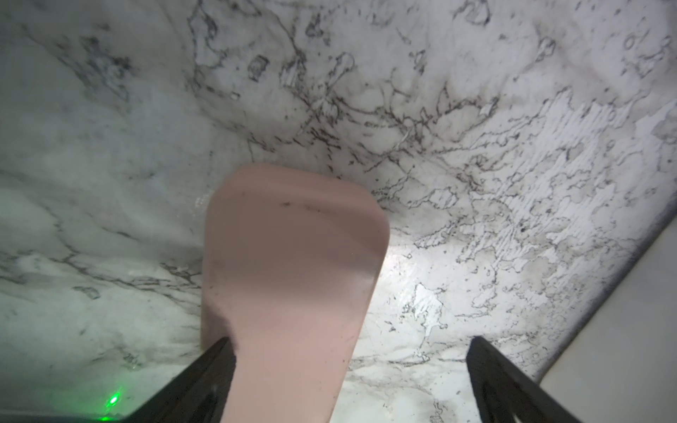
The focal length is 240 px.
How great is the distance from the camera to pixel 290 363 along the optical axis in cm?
10.7

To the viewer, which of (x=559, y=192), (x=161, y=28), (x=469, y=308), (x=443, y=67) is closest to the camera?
(x=161, y=28)

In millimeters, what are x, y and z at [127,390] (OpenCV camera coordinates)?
(-122, 92, 132)

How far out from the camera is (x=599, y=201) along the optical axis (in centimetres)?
14.2

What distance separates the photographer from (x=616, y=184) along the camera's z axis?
0.140 metres

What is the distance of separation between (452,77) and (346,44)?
4.6 centimetres

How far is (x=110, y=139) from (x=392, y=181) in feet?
0.371

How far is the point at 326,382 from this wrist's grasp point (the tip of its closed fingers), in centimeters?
3.6

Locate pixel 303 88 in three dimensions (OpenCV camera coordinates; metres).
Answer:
(-0.016, -0.046, 0.092)

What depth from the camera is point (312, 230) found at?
8.2 cm

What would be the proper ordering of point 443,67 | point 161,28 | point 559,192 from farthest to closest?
point 559,192 > point 443,67 > point 161,28

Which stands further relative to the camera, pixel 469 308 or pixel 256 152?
pixel 469 308

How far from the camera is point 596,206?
0.470 feet

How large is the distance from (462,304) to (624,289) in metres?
0.125

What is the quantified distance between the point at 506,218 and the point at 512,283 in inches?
1.96

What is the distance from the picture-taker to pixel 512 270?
0.151m

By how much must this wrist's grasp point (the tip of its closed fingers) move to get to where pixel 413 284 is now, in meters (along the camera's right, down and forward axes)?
(0.040, -0.011, 0.045)

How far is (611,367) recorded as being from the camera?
0.541 ft

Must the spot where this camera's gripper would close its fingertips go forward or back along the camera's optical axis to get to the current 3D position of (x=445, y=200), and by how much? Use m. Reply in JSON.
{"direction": "forward", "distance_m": 0.027}

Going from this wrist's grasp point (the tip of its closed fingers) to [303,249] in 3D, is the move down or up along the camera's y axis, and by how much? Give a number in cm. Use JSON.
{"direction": "up", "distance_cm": 3.9}

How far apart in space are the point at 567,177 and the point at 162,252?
209mm

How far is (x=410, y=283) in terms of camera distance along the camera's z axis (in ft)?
0.459

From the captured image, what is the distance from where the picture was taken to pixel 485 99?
0.106m

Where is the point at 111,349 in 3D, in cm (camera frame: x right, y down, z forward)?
(-11.9, 6.4, 12.0)

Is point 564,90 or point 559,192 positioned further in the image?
point 559,192

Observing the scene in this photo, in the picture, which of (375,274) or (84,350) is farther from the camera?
(84,350)

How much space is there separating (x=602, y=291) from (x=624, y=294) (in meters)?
0.012
